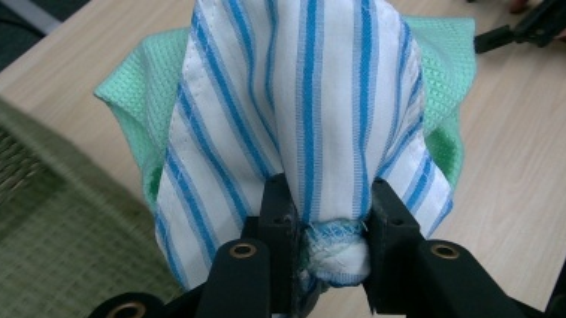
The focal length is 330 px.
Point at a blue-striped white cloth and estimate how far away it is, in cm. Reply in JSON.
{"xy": [299, 105], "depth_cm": 8.2}
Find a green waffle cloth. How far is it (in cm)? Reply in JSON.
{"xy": [138, 88], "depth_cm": 13.3}
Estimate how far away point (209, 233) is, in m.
0.11
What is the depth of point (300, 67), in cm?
8.1
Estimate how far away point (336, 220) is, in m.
0.09
